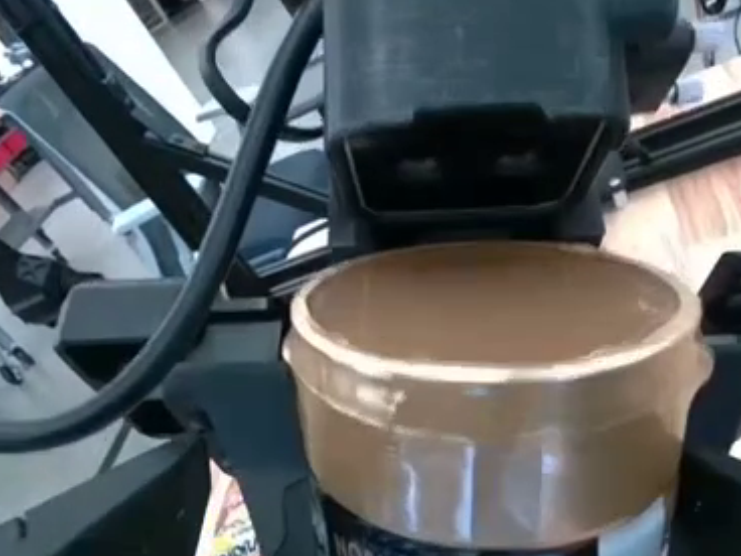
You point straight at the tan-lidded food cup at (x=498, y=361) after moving 0.3 cm to the right and 2.8 cm up.
